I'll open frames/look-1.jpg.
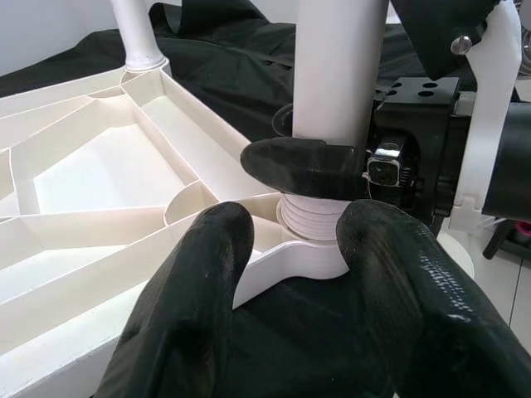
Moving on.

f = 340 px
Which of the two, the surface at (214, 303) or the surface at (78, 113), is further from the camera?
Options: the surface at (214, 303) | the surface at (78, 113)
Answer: the surface at (78, 113)
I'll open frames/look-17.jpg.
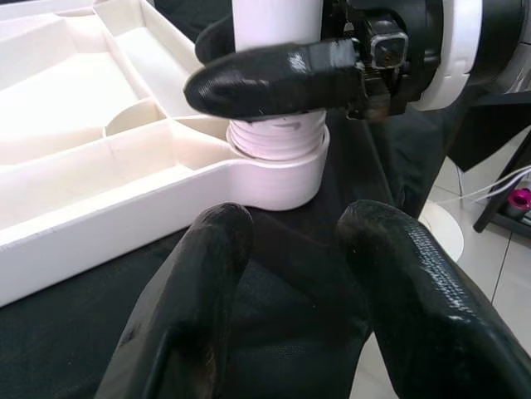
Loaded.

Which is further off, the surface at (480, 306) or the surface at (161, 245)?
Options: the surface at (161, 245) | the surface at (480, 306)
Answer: the surface at (161, 245)
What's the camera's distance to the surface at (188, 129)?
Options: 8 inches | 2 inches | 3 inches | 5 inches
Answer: 5 inches
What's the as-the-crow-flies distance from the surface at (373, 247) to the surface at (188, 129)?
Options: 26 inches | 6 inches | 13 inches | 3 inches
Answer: 3 inches
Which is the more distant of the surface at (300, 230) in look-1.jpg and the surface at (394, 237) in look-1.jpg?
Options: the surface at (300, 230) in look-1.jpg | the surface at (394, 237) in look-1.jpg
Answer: the surface at (300, 230) in look-1.jpg
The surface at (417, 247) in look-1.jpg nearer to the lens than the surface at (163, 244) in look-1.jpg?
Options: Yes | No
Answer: Yes
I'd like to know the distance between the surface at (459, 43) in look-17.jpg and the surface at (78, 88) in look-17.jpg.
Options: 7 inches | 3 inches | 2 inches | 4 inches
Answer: 7 inches
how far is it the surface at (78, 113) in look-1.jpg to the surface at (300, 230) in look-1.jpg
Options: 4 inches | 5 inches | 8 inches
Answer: 8 inches
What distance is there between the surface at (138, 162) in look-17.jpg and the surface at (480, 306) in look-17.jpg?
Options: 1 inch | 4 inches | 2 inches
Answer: 4 inches
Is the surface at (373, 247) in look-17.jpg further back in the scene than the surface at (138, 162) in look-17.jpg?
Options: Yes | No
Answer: No
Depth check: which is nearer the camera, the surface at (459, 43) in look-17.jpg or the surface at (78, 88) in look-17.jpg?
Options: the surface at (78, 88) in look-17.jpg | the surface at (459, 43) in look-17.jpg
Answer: the surface at (459, 43) in look-17.jpg
